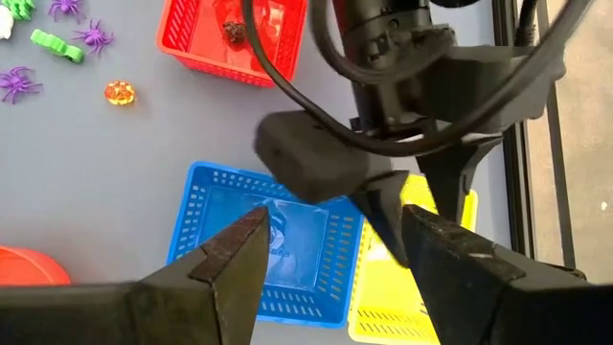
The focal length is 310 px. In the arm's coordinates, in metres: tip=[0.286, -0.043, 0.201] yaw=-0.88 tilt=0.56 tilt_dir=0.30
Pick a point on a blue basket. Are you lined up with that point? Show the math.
Blue basket: at (278, 239)
Spot straight below the gripper: (266, 220)
Gap right in the image ≈ 0.012 m
Gap up in the image ≈ -0.018 m
Image right, in the arm's axes = (cos(yaw), sin(yaw)) = (cos(-0.88), sin(-0.88)) = (0.637, -0.771)
Image up, in the arm's axes = (-sin(yaw), cos(yaw)) = (0.771, 0.637)
Move = gap right × image right + gap up × image up = 0.012 × (0.637, -0.771) + (-0.018) × (0.771, 0.637) = (-0.006, -0.021) m
New position = tip + move = (0.286, -0.043) + (-0.006, -0.021) = (0.280, -0.064) m
Length of the move = √((-0.006)² + (-0.021)²) = 0.022 m
Lined up (within 0.02 m)? 0.022 ≥ 0.02, so no
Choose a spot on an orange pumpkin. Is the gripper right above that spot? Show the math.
Orange pumpkin: at (119, 93)
Spot straight below the gripper: (266, 220)
Gap right in the image ≈ -0.136 m
Gap up in the image ≈ 0.110 m
Image right, in the arm's axes = (cos(yaw), sin(yaw)) = (cos(-0.88), sin(-0.88)) = (0.637, -0.771)
Image up, in the arm's axes = (-sin(yaw), cos(yaw)) = (0.771, 0.637)
Move = gap right × image right + gap up × image up = -0.136 × (0.637, -0.771) + 0.110 × (0.771, 0.637) = (-0.002, 0.175) m
New position = tip + move = (0.286, -0.043) + (-0.002, 0.175) = (0.284, 0.132) m
Length of the move = √((-0.002)² + 0.175²) = 0.175 m
Lined up (within 0.02 m)? 0.175 ≥ 0.02, so no
